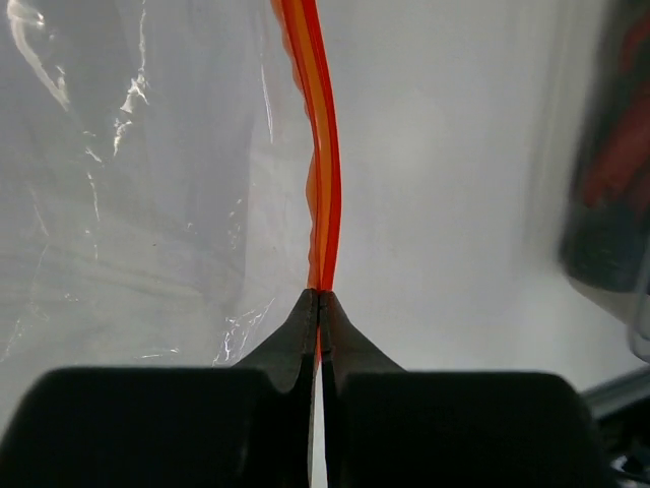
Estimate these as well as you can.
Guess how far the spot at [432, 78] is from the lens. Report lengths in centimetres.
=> 24.6 cm
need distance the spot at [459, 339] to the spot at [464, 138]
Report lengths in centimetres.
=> 16.3 cm
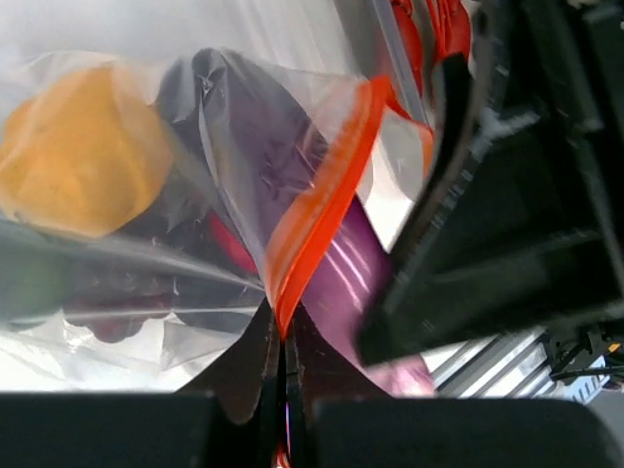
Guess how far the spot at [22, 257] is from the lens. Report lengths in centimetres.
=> 28.9 cm
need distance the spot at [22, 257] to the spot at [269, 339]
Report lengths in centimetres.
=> 24.6 cm
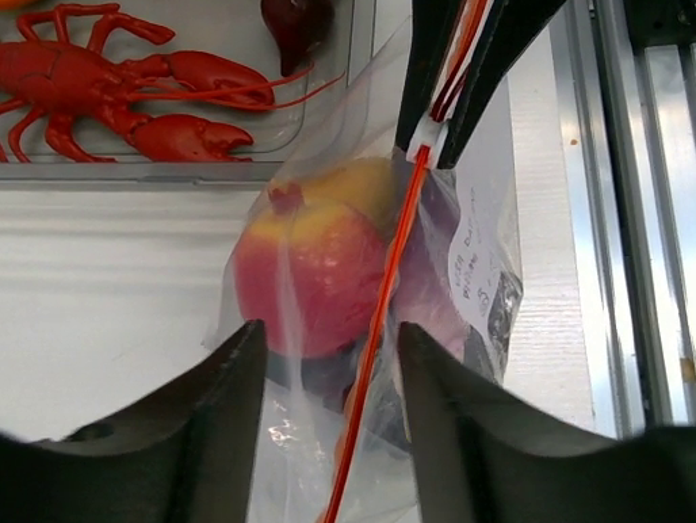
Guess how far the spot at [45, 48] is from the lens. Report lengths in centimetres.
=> 37.9 cm
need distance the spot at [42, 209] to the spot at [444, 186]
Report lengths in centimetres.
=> 34.6 cm
